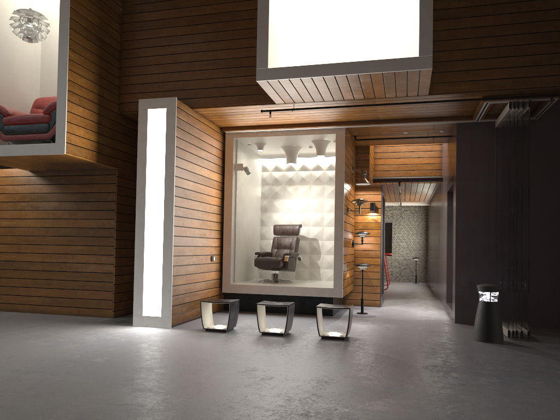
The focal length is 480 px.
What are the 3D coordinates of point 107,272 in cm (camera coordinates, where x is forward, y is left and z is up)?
(722, 257, -56)

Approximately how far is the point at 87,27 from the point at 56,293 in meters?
3.90

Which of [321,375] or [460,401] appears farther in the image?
[321,375]

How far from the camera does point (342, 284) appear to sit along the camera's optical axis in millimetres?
7607

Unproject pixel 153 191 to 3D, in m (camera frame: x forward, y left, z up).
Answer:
(6.53, 1.71, 0.57)

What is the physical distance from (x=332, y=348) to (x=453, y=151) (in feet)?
13.8

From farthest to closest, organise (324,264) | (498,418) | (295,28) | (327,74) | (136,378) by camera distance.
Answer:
1. (324,264)
2. (295,28)
3. (327,74)
4. (136,378)
5. (498,418)

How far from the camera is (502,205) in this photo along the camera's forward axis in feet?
21.4

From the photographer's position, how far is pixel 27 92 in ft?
24.3

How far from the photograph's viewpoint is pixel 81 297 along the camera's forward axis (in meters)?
7.32

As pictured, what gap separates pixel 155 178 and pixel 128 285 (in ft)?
6.51

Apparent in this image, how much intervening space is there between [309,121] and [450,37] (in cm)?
233

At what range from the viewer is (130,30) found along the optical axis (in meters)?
7.25

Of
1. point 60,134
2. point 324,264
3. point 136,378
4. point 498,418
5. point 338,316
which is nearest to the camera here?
point 498,418

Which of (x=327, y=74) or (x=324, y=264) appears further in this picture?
(x=324, y=264)

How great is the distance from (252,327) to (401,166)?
562 cm

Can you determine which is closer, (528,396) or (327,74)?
(528,396)

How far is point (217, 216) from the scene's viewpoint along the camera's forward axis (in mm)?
7952

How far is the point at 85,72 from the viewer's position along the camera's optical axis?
649 cm

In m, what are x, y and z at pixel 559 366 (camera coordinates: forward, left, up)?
(4.66, -2.68, -1.27)

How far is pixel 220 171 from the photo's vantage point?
805 cm

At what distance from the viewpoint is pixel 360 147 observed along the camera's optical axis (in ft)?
30.6

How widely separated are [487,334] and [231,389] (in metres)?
3.54
